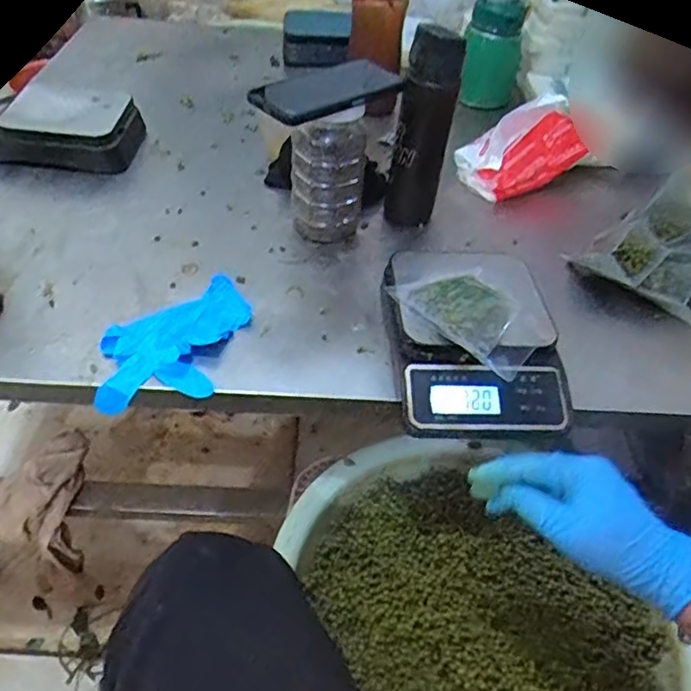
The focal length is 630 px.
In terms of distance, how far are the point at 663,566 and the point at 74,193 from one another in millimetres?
735

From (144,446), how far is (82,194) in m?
0.44

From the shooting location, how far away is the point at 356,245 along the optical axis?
72.8cm

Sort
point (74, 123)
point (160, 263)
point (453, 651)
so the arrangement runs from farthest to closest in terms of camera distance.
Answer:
point (74, 123)
point (160, 263)
point (453, 651)

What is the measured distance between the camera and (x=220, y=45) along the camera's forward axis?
3.702ft

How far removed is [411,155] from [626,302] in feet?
0.95

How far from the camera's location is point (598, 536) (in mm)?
402

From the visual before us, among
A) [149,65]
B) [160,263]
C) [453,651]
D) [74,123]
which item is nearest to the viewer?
[453,651]

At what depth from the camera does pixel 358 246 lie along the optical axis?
2.380 ft

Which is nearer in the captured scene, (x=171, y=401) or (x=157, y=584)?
(x=157, y=584)

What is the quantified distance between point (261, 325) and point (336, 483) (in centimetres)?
17.8

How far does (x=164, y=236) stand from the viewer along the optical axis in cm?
72.6

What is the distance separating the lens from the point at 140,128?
884mm

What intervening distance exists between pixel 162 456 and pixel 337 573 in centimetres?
52.0

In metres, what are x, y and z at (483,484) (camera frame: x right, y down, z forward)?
(0.102, 0.103, 0.464)

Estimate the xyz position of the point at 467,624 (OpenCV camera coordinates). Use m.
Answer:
(0.107, 0.246, 0.554)

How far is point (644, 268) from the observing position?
69.9 cm

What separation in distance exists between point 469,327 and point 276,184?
392 millimetres

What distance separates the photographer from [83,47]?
1073mm

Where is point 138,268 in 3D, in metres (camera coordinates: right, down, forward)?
(-0.223, -0.083, 0.677)

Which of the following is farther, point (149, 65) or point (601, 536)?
point (149, 65)

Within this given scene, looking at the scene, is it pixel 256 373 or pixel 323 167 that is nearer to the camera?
pixel 256 373

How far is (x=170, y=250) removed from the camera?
708 mm
